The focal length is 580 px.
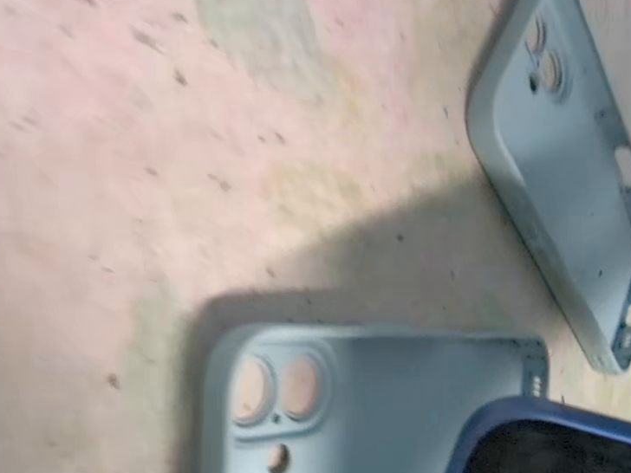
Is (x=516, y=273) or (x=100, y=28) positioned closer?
(x=100, y=28)

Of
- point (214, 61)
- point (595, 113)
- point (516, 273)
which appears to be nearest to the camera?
point (214, 61)

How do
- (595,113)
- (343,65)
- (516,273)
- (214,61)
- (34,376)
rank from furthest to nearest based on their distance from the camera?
(595,113) > (516,273) > (343,65) > (214,61) > (34,376)

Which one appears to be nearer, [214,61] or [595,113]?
[214,61]

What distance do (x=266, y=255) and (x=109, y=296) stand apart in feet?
0.139

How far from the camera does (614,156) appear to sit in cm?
28.6

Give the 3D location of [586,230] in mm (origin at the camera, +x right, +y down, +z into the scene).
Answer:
(111, 1, 269)

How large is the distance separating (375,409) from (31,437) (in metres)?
0.099

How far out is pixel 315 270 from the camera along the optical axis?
15.4cm

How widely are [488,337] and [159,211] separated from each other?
133 mm

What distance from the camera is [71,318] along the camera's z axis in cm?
10.6

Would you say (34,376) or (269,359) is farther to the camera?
(269,359)

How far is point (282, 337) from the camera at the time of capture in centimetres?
13.9

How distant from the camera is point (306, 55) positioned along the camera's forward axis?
158 mm

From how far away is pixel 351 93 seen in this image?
16.9 centimetres

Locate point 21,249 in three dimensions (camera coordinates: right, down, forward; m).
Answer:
(-0.054, 0.002, 0.101)

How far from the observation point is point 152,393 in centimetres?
11.6

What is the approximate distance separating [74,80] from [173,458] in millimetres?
74

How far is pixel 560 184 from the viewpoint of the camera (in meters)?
0.251

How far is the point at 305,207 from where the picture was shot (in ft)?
0.501

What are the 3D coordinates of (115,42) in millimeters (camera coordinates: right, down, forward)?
(-41, -35, 119)
